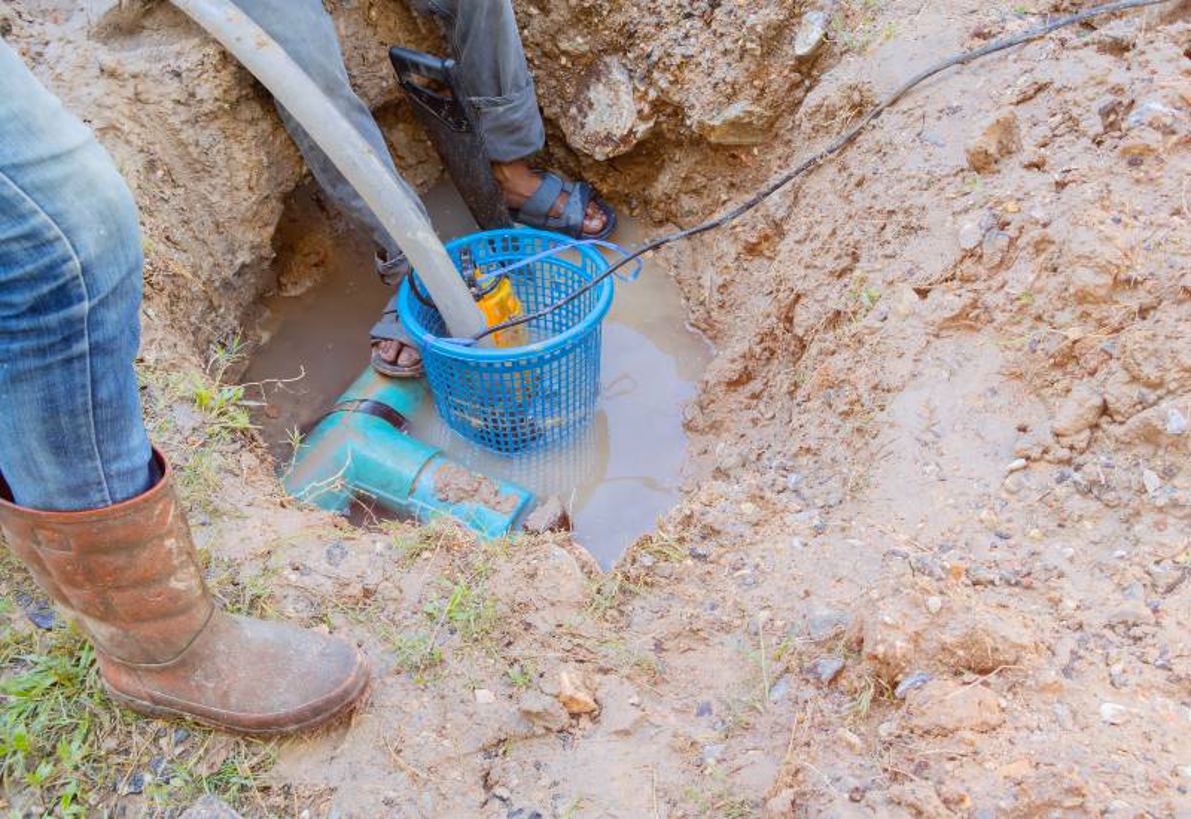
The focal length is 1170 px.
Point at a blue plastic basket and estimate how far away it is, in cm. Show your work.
Location: (523, 373)
Endpoints: (487, 447), (553, 236)
Size in the image = sqrt((553 - 487)**2 + (447 - 236)**2) = 221 px
Physical size ~ 34.7 cm
Distance = focal length * physical size / size in the image = 1170 * 34.7 / 221 = 183.7 cm
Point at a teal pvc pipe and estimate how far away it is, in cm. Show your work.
Location: (396, 466)
Endpoints: (307, 434), (524, 511)
Size in the image = sqrt((524 - 307)**2 + (511 - 434)**2) = 230 px
Physical size ~ 34.1 cm
Distance = focal length * physical size / size in the image = 1170 * 34.1 / 230 = 173.5 cm
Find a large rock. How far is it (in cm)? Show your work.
Location: (605, 113)
Endpoints: (597, 158), (615, 57)
Size in the image = sqrt((615 - 597)**2 + (158 - 57)**2) = 103 px
Physical size ~ 18.6 cm
Distance = focal length * physical size / size in the image = 1170 * 18.6 / 103 = 211.3 cm
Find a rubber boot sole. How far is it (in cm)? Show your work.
Location: (234, 728)
Endpoints: (109, 696), (353, 708)
Size in the image = sqrt((353 - 109)**2 + (708 - 696)**2) = 244 px
Physical size ~ 25.3 cm
Distance = focal length * physical size / size in the image = 1170 * 25.3 / 244 = 121.3 cm
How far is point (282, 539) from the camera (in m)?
1.39
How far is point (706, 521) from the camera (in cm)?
148.3
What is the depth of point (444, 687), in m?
1.27
